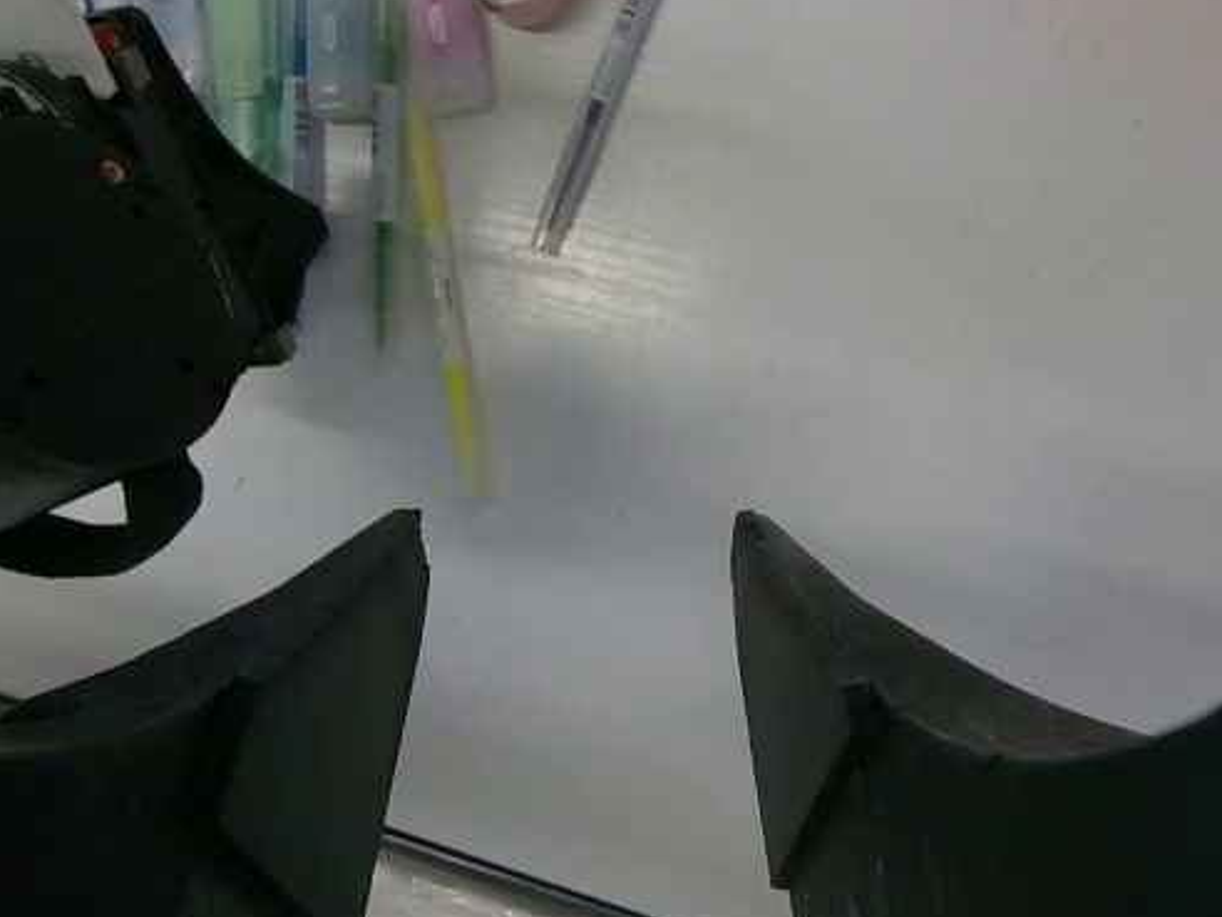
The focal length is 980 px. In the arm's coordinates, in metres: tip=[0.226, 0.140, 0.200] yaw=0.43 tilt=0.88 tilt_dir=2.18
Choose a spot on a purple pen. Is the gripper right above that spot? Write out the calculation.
Purple pen: at (450, 68)
Going straight down, the gripper lands at: (714, 463)
Error right in the picture ≈ -0.088 m
Error up in the picture ≈ 0.135 m
Picture right, in the arm's axes = (cos(yaw), sin(yaw)) = (cos(0.43), sin(0.43)) = (0.909, 0.417)
Picture up, in the arm's axes = (-sin(yaw), cos(yaw)) = (-0.417, 0.909)
Move = error right × picture right + error up × picture up = -0.088 × (0.909, 0.417) + 0.135 × (-0.417, 0.909) = (-0.136, 0.086) m
New position = tip + move = (0.226, 0.140) + (-0.136, 0.086) = (0.090, 0.226) m
Length of the move = √((-0.136)² + 0.086²) = 0.161 m
Lined up (within 0.02 m)? 0.161 ≥ 0.02, so no
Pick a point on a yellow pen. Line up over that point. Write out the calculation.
Yellow pen: at (423, 132)
Going straight down, the gripper lands at: (714, 463)
Error right in the picture ≈ -0.102 m
Error up in the picture ≈ 0.116 m
Picture right, in the arm's axes = (cos(yaw), sin(yaw)) = (cos(0.43), sin(0.43)) = (0.909, 0.417)
Picture up, in the arm's axes = (-sin(yaw), cos(yaw)) = (-0.417, 0.909)
Move = error right × picture right + error up × picture up = -0.102 × (0.909, 0.417) + 0.116 × (-0.417, 0.909) = (-0.141, 0.063) m
New position = tip + move = (0.226, 0.140) + (-0.141, 0.063) = (0.085, 0.203) m
Length of the move = √((-0.141)² + 0.063²) = 0.154 m
Lined up already (within 0.02 m)? 0.154 ≥ 0.02, so no
